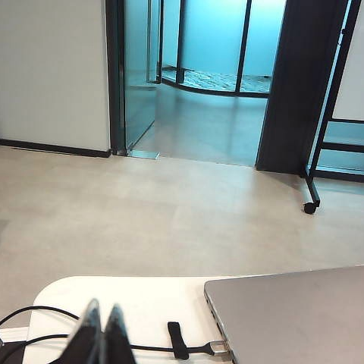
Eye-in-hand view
Question: How far left/right must the TCP travel to sit in line with the big silver laptop at (298, 311)? (in cm) Reply in plain English.
Answer: Approximately 18 centimeters right.

Question: How much further along its pointing direction must the tool tip go to reach the level of the big silver laptop at (298, 311)? (in cm) Reply in plain English.
Answer: Approx. 20 centimeters.

